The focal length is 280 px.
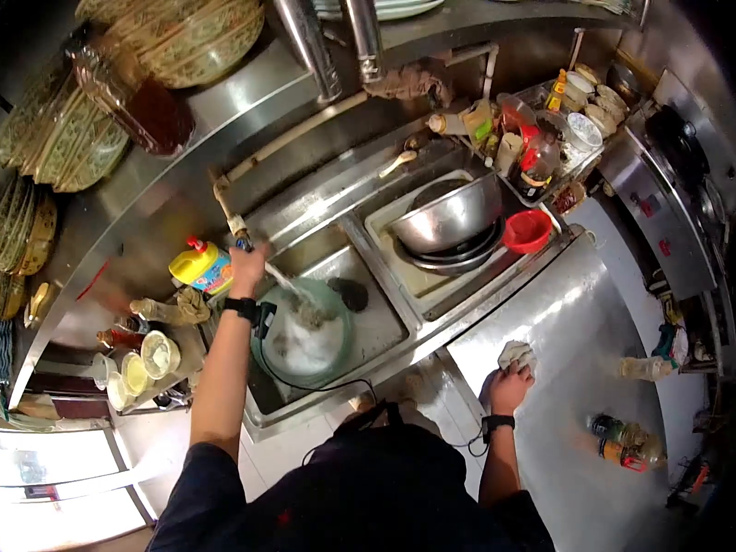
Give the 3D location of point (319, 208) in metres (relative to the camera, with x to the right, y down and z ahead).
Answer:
(-0.149, -0.209, 0.851)

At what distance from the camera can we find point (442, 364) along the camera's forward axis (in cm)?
130.4

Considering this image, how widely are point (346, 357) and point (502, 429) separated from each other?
0.500 m

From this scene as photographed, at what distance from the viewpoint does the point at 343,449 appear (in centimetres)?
59.7

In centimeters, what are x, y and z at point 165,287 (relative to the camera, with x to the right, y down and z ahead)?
(-70.3, 4.1, 80.2)

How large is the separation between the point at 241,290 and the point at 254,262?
6.1 centimetres

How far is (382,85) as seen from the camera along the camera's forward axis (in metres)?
0.552

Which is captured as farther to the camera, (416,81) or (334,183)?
(334,183)

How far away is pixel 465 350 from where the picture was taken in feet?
2.236

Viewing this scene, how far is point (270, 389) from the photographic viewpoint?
86.9cm

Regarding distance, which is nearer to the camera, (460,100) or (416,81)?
(416,81)

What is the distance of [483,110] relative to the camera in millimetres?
715

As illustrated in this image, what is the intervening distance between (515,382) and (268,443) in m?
1.318

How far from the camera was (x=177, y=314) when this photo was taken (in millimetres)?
783

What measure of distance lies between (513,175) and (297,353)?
0.881 meters

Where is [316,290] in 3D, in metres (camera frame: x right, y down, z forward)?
(-0.169, 0.049, 0.915)

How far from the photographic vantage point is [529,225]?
784 mm

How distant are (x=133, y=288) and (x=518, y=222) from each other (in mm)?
1338

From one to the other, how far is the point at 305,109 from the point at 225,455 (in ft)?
2.371

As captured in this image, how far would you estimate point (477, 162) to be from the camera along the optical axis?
1.009m
